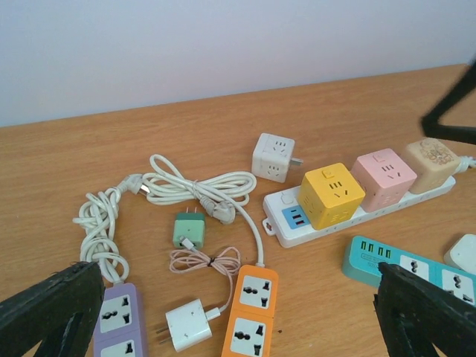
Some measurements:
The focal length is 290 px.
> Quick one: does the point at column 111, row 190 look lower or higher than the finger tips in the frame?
Higher
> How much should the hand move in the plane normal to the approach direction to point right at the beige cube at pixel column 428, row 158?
Right by 264 millimetres and down by 80 millimetres
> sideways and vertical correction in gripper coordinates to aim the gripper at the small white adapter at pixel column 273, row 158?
Right by 51 millimetres and down by 98 millimetres
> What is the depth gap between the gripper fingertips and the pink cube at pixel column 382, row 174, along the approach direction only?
277 millimetres
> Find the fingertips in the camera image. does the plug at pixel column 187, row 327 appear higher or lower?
Lower
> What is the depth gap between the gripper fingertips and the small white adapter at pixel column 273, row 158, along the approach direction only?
344 millimetres
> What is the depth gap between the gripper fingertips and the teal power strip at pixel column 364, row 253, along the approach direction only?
224 millimetres
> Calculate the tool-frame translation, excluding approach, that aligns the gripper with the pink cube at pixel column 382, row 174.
Right by 189 millimetres and down by 92 millimetres
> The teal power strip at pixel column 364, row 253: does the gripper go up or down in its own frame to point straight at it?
Down
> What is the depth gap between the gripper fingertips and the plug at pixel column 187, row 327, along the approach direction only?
143 millimetres
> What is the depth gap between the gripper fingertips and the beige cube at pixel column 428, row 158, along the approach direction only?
306 millimetres
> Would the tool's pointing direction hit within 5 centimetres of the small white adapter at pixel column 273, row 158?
No
